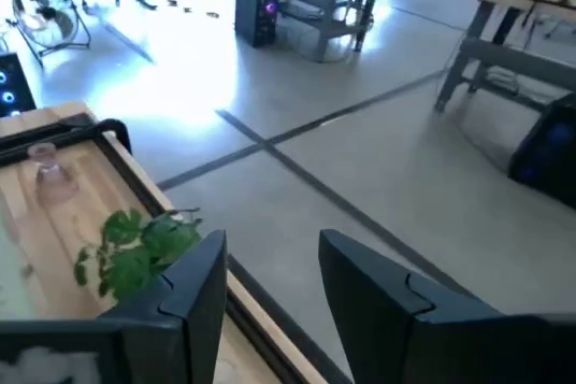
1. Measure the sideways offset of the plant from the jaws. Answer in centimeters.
13.1 left
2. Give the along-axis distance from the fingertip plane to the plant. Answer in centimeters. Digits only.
24.1
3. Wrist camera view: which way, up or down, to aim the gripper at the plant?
down
